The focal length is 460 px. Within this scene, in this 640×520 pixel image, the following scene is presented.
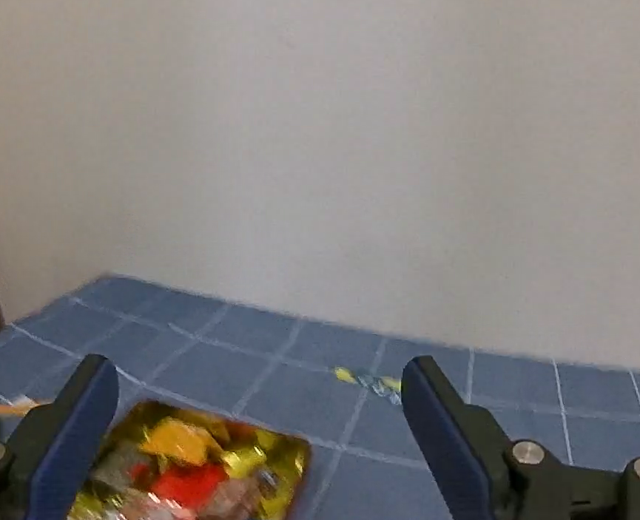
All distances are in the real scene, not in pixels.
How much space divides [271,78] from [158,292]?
410 millimetres

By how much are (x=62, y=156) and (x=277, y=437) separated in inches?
27.35

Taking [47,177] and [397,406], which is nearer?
[397,406]

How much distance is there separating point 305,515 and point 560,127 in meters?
0.514

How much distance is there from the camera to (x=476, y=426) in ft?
0.291

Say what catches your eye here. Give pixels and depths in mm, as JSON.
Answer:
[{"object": "tin", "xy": [303, 456], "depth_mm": 373}]

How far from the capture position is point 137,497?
1.063 ft

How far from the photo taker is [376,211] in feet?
2.000

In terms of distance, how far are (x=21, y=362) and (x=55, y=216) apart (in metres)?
0.419

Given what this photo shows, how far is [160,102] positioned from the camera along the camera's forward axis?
656 millimetres

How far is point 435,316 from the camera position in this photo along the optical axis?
631 millimetres

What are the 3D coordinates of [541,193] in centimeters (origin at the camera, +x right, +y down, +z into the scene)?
(28.6, -8.0, 53.0)

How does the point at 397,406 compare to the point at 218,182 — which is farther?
the point at 218,182

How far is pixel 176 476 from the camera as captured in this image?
1.202ft

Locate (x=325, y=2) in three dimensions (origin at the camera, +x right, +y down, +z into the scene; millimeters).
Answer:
(16, -335, 527)

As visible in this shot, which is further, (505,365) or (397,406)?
(505,365)

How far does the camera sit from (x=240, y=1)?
56.0cm

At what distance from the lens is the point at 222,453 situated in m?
0.395
